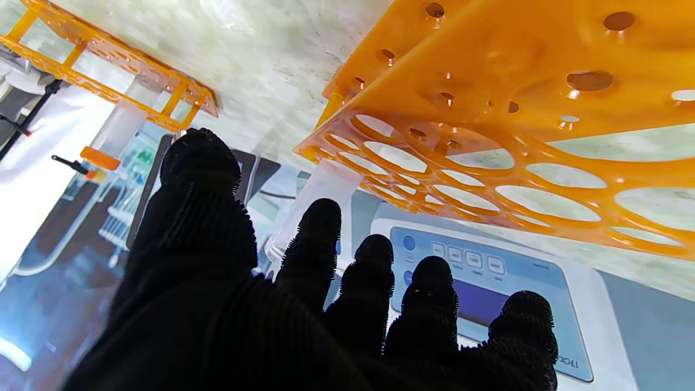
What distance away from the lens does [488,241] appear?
0.58m

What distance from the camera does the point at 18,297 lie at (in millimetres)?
864

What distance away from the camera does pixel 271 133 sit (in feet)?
1.29

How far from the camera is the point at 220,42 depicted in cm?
21.2

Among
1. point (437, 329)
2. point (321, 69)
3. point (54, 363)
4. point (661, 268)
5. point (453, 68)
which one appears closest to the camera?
point (453, 68)

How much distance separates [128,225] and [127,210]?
0.173ft

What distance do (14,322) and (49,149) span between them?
61.2cm

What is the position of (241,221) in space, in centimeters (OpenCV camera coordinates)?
(-2.6, 0.7, 7.5)

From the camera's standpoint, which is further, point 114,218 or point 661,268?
point 114,218

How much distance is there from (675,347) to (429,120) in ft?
2.17

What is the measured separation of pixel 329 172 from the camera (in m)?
0.18

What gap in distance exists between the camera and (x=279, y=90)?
9.76 inches

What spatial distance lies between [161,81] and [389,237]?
0.48 m

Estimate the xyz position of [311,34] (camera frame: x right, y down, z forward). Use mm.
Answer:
(-17, -86, 159)

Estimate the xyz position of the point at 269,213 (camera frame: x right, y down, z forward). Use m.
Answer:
(-0.192, 0.047, 0.765)

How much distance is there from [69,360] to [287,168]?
74.7cm

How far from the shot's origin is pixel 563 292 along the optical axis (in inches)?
20.12

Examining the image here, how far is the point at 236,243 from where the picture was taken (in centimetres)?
6.9

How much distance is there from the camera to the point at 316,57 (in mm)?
178

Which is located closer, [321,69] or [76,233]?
[321,69]

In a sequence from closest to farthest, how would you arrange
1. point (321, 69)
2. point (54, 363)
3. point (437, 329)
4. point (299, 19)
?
point (437, 329) < point (299, 19) < point (321, 69) < point (54, 363)

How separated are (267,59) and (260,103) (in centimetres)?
10.3
